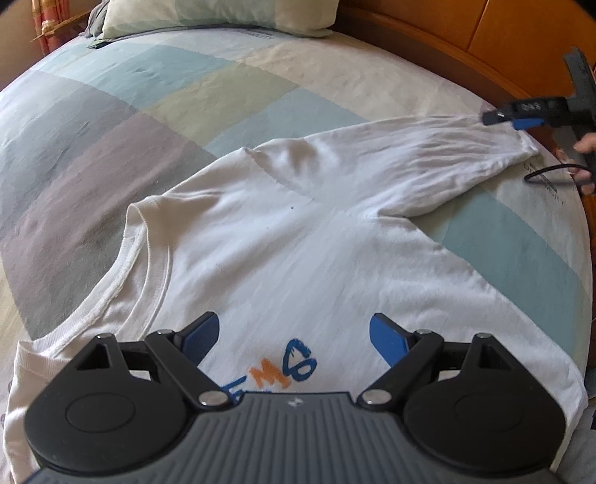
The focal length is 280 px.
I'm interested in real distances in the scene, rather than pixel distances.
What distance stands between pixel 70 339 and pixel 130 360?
12.7 cm

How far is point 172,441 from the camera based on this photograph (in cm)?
4.4

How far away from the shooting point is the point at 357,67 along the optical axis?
38.1 cm

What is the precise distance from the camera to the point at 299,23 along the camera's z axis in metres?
0.40

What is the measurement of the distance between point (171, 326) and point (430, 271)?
7.66 inches

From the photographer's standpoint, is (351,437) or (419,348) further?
(419,348)

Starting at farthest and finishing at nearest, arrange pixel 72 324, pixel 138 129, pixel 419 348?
pixel 138 129 → pixel 72 324 → pixel 419 348

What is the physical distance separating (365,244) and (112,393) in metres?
0.19

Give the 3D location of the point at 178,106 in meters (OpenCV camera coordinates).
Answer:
(-0.143, -0.173, 0.283)

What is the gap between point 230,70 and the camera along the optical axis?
0.34m

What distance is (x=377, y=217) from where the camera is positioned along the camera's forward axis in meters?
0.21

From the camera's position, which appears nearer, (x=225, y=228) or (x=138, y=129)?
(x=225, y=228)

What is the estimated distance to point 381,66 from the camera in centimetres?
39.8

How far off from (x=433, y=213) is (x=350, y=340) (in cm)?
14.5

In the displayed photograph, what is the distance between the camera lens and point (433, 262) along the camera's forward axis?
0.669 feet

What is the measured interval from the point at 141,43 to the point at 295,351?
0.67m

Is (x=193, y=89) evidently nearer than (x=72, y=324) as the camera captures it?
No

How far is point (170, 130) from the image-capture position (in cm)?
26.0

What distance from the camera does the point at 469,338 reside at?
179 millimetres

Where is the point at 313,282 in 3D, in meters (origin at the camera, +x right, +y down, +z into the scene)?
(0.012, 0.023, 0.190)

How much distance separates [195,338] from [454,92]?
0.57 meters

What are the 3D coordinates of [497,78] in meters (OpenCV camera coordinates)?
(0.411, -0.348, 0.371)

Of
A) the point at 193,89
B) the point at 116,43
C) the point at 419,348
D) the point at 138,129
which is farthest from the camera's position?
the point at 116,43
